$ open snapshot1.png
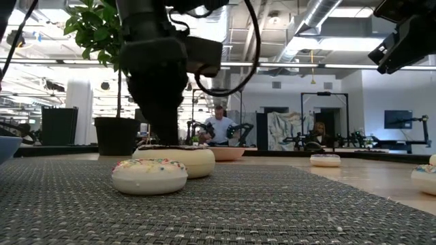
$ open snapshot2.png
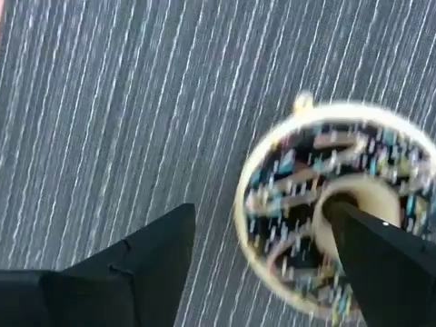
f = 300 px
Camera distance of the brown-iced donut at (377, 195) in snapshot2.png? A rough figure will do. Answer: 10 centimeters
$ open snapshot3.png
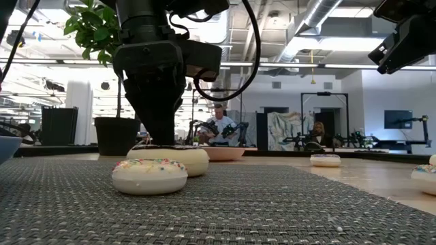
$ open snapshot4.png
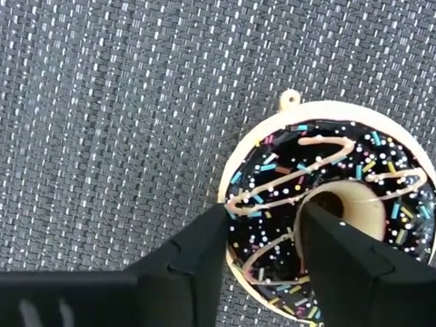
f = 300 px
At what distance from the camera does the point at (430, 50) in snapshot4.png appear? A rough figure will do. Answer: 11 centimeters
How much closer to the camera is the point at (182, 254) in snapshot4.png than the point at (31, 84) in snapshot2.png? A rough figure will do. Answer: 7 centimeters
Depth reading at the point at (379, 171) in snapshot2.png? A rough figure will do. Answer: 10 centimeters
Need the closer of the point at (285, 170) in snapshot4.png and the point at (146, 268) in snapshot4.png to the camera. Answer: the point at (146, 268) in snapshot4.png
